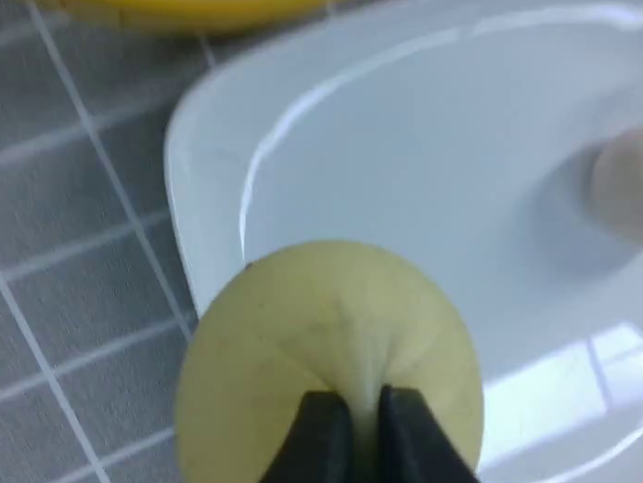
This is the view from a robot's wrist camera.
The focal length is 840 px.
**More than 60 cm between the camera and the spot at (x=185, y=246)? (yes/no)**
no

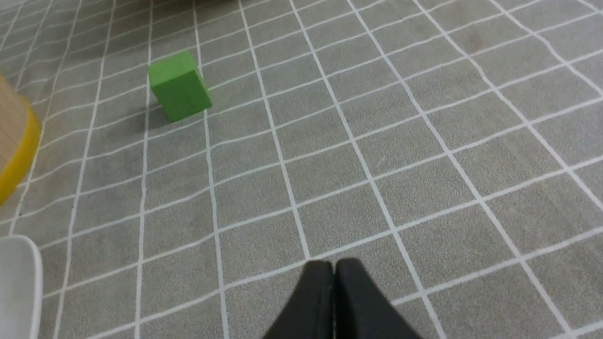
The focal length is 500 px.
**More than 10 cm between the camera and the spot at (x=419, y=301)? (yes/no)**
yes

